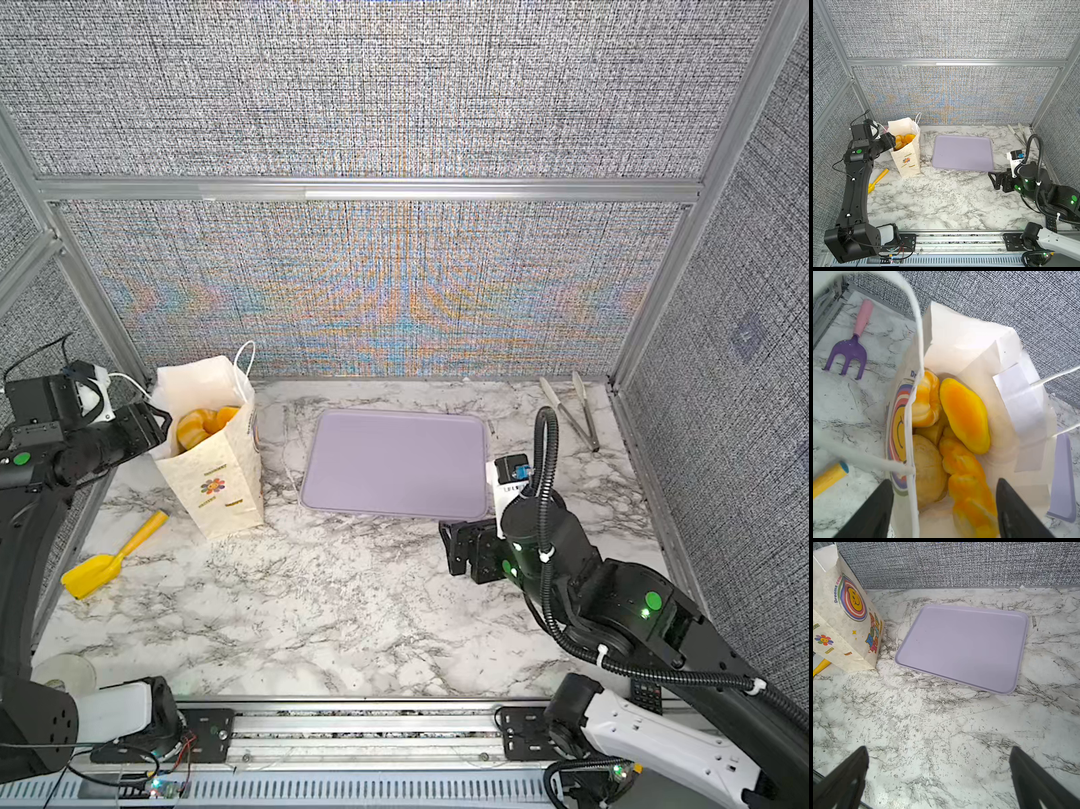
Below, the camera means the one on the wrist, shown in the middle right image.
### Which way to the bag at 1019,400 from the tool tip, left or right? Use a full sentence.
Compared with the jaws, the bag at 1019,400 is off to the right.

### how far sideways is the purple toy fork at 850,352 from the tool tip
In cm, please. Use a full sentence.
Measured left/right from the fingertips, the purple toy fork at 850,352 sits 20.5 cm left.

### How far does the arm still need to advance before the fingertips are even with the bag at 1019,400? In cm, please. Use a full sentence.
The approach-axis offset between the TCP and the bag at 1019,400 is 12.2 cm.

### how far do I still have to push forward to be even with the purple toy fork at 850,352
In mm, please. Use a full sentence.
Only counting the approach direction, the purple toy fork at 850,352 is forward of the fingertip plane by 316 mm.

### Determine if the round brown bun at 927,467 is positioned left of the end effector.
Yes

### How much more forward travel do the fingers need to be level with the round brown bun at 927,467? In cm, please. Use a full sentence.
To be level with the round brown bun at 927,467, the gripper must still advance 12.6 cm.

